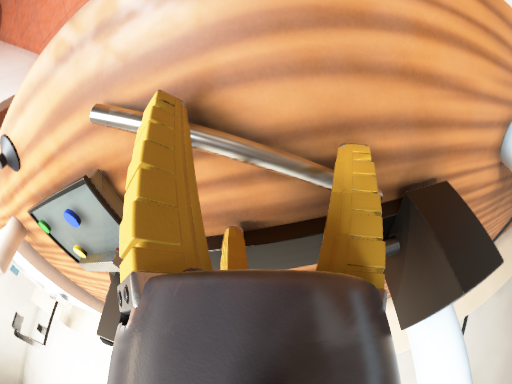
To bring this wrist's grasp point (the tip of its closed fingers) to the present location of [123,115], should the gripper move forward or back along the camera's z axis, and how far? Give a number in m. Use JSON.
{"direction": "back", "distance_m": 0.034}

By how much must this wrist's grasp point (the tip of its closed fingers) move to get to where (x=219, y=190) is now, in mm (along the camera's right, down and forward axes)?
(-28, 14, 24)

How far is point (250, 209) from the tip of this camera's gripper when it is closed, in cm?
5.0

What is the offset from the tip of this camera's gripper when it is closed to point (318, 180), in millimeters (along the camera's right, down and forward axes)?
(47, 7, 0)

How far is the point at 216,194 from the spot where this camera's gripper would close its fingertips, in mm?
45

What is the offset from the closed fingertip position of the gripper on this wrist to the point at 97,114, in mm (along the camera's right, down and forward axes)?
(-105, -37, -39)

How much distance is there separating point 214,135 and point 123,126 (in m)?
0.063

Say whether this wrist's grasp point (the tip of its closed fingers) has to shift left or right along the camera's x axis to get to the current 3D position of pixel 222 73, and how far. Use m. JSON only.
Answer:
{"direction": "left", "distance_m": 0.018}

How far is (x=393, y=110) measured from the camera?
0.112 metres

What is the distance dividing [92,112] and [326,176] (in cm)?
17.3

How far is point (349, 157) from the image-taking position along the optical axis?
0.342 ft

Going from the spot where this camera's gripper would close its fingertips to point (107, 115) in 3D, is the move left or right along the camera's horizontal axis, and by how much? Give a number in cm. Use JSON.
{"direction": "left", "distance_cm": 9.6}

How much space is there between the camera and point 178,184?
0.206 ft

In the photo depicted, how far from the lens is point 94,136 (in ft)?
0.393

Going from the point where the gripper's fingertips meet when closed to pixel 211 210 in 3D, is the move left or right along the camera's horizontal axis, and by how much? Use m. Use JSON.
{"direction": "left", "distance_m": 0.038}

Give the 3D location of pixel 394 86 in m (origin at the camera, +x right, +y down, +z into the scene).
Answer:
(0.097, -0.074, 0.100)

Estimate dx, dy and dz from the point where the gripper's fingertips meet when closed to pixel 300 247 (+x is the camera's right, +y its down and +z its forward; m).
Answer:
(0.045, 0.069, 0.045)

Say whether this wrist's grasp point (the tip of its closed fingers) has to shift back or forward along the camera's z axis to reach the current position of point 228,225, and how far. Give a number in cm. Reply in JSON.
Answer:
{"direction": "forward", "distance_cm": 5.3}

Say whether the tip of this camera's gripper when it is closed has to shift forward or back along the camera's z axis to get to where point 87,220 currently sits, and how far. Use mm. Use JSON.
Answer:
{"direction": "forward", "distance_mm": 29}
